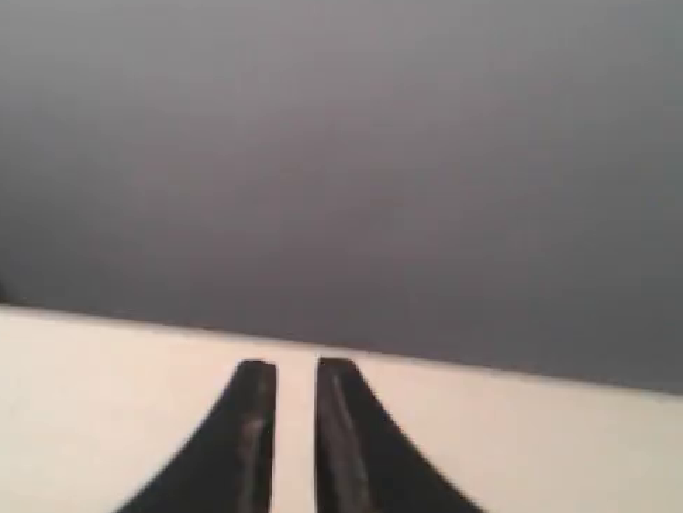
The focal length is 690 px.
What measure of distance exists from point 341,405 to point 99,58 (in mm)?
724

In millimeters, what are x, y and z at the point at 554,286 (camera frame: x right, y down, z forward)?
(253, 35, 852)

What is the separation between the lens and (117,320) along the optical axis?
1018 millimetres

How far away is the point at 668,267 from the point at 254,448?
81.6 centimetres

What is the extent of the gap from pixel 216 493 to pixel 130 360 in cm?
49.4

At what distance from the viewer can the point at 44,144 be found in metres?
0.819

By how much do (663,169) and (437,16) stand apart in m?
0.287

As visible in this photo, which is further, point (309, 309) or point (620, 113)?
point (309, 309)

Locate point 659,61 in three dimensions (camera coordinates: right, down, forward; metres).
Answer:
(0.296, -0.182, 0.663)

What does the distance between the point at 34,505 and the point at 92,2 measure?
0.491m

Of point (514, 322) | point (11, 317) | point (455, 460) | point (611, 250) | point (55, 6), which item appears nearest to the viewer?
point (455, 460)

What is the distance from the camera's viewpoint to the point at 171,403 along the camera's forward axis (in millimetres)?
513

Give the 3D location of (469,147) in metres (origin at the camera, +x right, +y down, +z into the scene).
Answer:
(0.137, -0.117, 0.747)

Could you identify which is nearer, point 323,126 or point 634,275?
point 323,126

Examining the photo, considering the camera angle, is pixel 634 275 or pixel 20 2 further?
pixel 634 275

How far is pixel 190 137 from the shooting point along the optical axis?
0.779 meters

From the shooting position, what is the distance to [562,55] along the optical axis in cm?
66.9

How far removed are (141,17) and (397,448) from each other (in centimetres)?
69.6

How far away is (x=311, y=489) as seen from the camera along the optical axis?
465mm

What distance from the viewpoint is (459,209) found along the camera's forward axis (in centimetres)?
80.0

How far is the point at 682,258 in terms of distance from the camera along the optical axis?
80.0 centimetres

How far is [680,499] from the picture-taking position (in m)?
0.486

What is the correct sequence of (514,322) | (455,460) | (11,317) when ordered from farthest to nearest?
(514,322) → (11,317) → (455,460)
